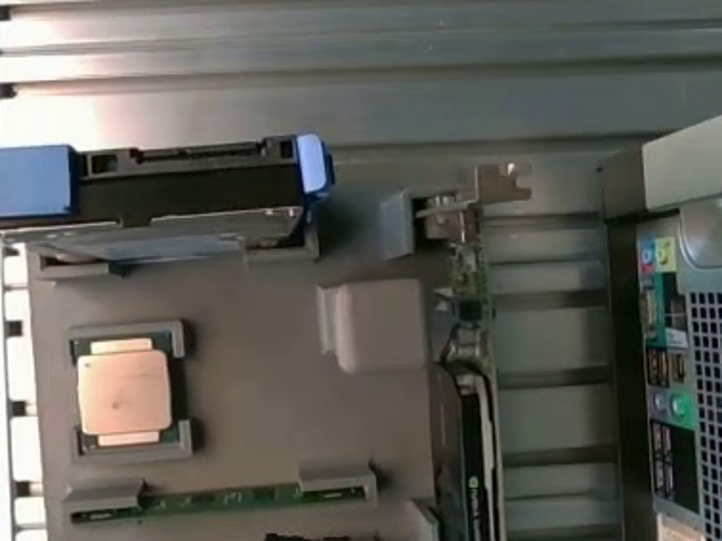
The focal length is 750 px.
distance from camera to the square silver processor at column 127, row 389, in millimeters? The camera is 342 mm from the square silver processor at column 127, row 389.
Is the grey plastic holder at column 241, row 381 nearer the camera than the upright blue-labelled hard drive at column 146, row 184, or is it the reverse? It's the upright blue-labelled hard drive.
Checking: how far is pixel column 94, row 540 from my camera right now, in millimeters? That's 352 mm.
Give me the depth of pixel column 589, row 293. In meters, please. Pixel column 589, row 293 sits about 0.401 m away.
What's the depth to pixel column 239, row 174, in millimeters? About 221 mm from the camera.
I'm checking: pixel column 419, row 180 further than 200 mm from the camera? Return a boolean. True
